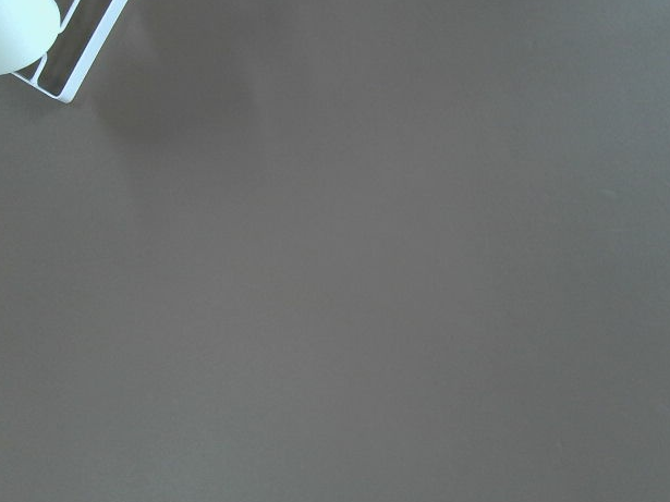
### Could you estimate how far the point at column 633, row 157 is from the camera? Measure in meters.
Approximately 0.361 m

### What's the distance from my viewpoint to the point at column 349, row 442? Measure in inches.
Approximately 15.0 in

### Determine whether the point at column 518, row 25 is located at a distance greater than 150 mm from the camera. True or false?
True

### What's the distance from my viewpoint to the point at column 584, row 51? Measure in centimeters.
Approximately 36.1 cm

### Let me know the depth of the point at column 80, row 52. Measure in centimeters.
Approximately 38.2 cm

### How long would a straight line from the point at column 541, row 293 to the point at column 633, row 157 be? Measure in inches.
Approximately 4.6 in

